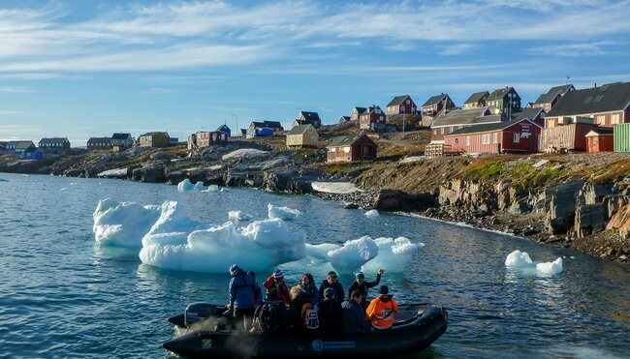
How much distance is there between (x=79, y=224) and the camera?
42531 mm

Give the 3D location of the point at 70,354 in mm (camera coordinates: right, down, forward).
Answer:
(-6673, 4784, 15531)

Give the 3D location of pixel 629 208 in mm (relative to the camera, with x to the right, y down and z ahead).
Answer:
(17911, 1656, 32438)

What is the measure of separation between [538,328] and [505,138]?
177ft

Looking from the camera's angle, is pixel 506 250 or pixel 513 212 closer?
pixel 506 250

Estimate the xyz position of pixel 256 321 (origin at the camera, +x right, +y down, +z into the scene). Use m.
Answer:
(-1.58, 3.83, 15.33)

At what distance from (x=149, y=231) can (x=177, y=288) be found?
728 cm

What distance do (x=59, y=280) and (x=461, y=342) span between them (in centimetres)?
1630

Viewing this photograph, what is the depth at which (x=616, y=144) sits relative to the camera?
5344cm

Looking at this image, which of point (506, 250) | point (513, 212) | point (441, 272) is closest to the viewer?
point (441, 272)

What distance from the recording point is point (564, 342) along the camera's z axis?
17250 millimetres

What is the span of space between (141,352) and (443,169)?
53788 mm

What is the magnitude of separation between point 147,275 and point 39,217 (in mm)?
26619

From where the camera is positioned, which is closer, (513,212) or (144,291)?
(144,291)

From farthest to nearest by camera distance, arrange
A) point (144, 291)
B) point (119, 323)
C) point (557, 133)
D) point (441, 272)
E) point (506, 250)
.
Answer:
point (557, 133) → point (506, 250) → point (441, 272) → point (144, 291) → point (119, 323)

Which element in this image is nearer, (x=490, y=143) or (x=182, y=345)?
(x=182, y=345)

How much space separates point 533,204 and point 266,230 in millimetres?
28726

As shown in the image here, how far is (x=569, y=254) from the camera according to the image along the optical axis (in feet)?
105

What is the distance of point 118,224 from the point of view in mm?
30375

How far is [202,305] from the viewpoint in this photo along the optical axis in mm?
16656

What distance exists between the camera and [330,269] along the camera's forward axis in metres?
26.9

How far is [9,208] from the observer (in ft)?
175

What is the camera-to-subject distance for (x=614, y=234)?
3272 cm
